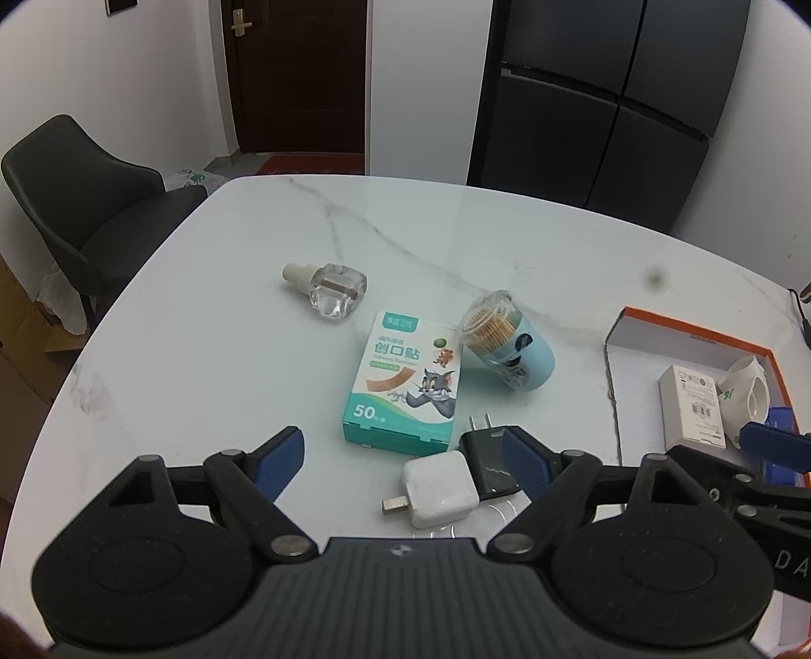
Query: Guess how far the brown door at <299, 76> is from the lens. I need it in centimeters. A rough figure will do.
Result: 159 cm
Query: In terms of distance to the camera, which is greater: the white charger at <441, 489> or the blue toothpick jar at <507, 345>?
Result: the blue toothpick jar
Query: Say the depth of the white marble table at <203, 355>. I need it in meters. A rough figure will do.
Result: 0.28 m
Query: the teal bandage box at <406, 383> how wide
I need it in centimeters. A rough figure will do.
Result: 7 cm
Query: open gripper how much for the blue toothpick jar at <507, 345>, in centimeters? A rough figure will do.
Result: 4 cm
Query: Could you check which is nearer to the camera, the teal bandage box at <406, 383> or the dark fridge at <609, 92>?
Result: the teal bandage box
